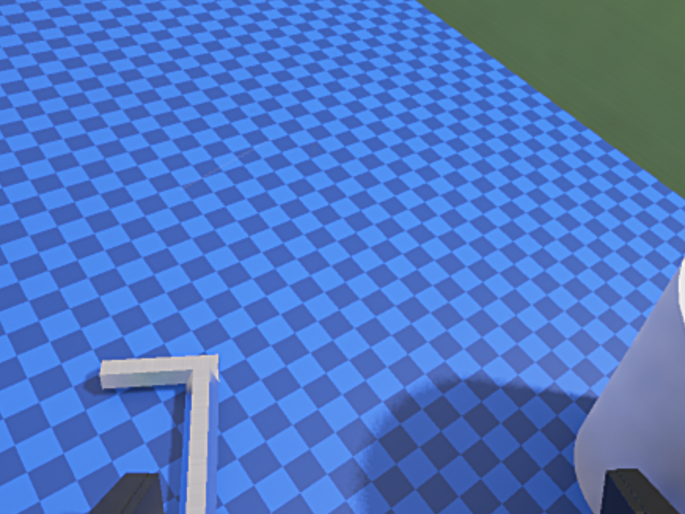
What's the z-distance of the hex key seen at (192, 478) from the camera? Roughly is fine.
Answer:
Roughly 6 inches from the viewpoint.
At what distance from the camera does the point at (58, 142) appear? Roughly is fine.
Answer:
I'd estimate 9 inches.
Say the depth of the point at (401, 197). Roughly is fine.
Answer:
Approximately 9 inches.
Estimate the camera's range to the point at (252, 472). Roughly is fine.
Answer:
It's roughly 6 inches from the lens.
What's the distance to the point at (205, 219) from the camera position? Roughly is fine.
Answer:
It's 8 inches away.
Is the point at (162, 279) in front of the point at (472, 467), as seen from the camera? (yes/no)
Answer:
no
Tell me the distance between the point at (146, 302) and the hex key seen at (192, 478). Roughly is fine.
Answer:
Straight line: 3 inches.
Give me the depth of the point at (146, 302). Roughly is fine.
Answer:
7 inches, roughly.
